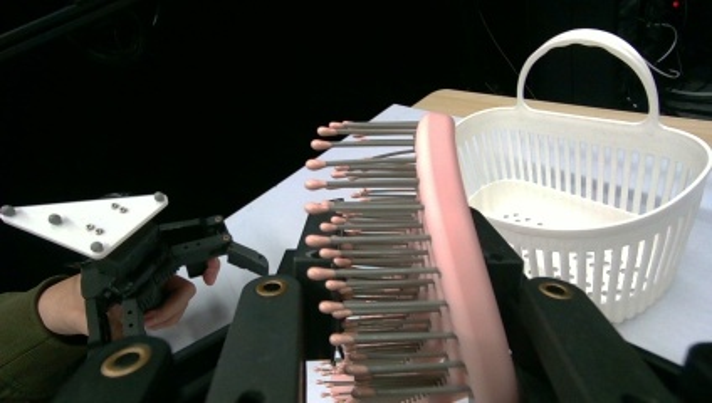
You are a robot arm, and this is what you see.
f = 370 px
1. How far is the surface at (34,326) from me, looking through this camera?
12.5in
2. I'd like to know how much farther the surface at (516,178) is than the surface at (620,321) from where the camera is.
3.7in
3. distance camera the surface at (460,304)
2.6in
